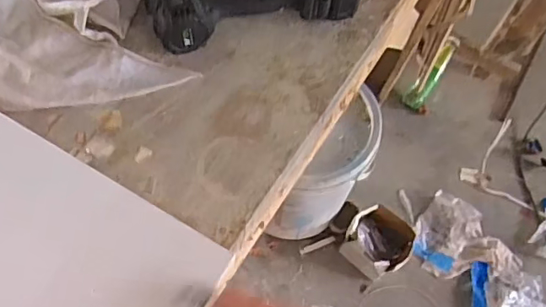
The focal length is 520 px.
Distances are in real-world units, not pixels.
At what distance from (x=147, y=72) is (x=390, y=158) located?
105.1cm

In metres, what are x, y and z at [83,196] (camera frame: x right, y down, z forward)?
(-0.185, 0.042, 0.487)

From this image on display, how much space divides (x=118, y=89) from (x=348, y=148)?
61.1 cm

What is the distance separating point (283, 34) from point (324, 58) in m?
0.06

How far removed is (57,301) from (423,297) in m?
1.11

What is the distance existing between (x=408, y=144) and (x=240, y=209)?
1090mm

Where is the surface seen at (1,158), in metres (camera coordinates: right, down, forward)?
(-0.276, 0.004, 0.502)

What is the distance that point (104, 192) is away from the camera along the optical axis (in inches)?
19.25

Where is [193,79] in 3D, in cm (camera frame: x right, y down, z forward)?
(-9.5, -8.5, 61.2)

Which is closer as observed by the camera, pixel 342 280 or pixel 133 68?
pixel 133 68

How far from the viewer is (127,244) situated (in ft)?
1.54

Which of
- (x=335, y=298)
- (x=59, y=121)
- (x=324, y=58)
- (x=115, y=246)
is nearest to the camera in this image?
(x=115, y=246)

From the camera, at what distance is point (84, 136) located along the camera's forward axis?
0.57 meters

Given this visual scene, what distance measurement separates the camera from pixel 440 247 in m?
1.41

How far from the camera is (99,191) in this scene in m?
0.49

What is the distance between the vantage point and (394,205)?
1486mm

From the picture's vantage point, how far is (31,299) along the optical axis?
0.45 metres

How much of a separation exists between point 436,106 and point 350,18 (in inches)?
41.59

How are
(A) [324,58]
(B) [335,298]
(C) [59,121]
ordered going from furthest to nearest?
(B) [335,298], (A) [324,58], (C) [59,121]

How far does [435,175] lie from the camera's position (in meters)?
1.52

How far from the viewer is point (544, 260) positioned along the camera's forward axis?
1.46 meters

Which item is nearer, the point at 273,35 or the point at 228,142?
the point at 228,142

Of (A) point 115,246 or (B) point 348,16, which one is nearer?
(A) point 115,246
